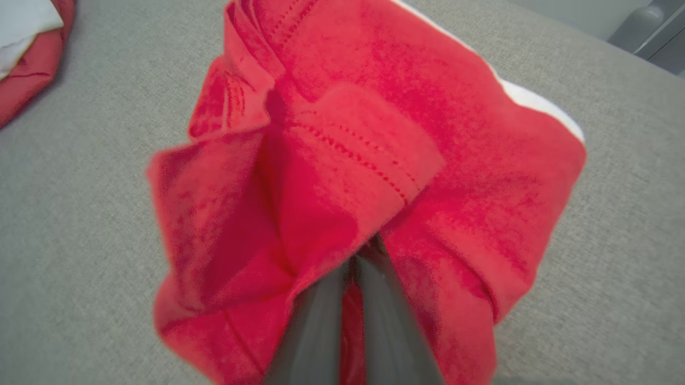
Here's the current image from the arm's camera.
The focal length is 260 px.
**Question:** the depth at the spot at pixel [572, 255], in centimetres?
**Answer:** 12.1cm.

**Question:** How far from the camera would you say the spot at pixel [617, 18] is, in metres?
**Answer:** 0.361m.

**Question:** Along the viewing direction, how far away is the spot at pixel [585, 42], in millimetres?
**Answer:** 180mm.

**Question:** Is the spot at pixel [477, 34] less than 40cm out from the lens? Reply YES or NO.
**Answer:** YES.

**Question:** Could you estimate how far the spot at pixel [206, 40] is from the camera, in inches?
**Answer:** 7.7in.

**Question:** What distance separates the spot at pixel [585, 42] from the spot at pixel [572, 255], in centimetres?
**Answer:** 16.3cm.

